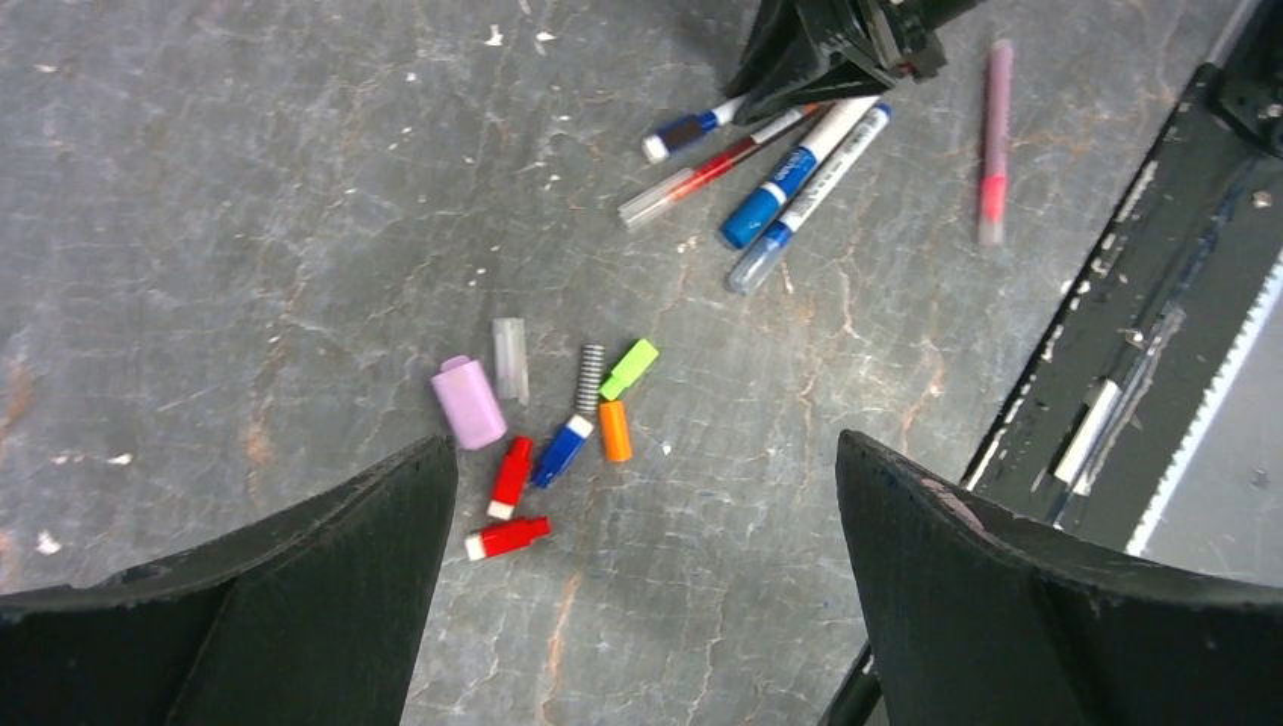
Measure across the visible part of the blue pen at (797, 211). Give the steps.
Physical span ≈ 13.5 cm
Edge pixels: (735, 290), (883, 105)
Span in pixels = √((883 - 735)² + (290 - 105)²) = 237 px
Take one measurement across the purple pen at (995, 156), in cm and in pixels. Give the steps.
Physical span ≈ 12.0 cm
Edge pixels: (990, 246), (1003, 39)
Span in pixels = √((1003 - 990)² + (246 - 39)²) = 207 px
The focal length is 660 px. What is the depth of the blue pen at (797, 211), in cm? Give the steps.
Depth = focal length × physical span / span in pixels = 660 × 13.5 / 237 = 37.6 cm
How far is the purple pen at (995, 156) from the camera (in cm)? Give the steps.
Depth = focal length × physical span / span in pixels = 660 × 12.0 / 207 = 38.3 cm
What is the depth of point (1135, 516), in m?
0.401
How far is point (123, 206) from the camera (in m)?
0.296
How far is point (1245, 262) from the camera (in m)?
0.416
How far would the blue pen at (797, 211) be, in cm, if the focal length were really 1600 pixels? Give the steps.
Depth = focal length × physical span / span in pixels = 1600 × 13.5 / 237 = 91.1 cm
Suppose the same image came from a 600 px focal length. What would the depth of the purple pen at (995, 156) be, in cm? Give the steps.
Depth = focal length × physical span / span in pixels = 600 × 12.0 / 207 = 34.8 cm
